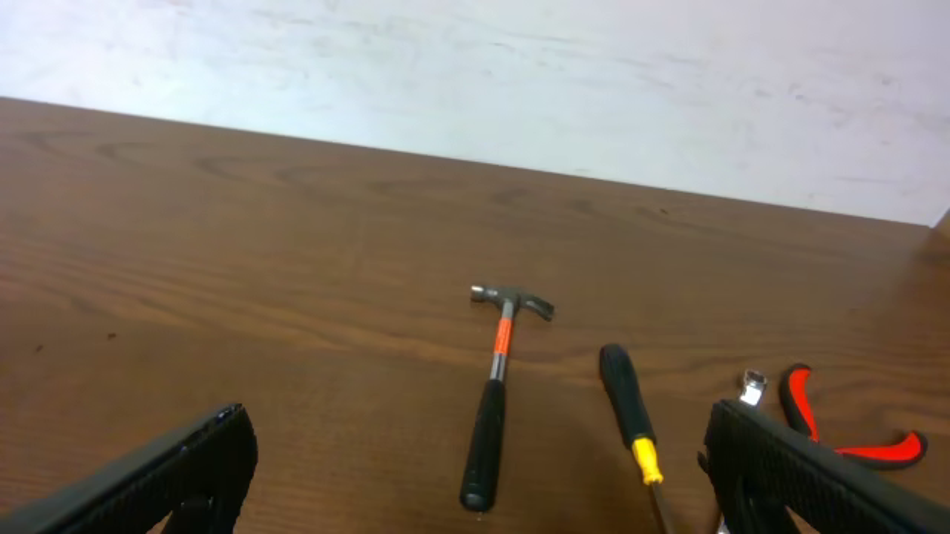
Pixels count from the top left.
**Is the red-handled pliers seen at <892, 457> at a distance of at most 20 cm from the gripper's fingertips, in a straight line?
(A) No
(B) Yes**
A

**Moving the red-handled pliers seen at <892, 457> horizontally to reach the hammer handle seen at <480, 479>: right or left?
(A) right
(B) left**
B

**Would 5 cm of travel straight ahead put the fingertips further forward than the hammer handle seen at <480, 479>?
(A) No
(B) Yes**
A

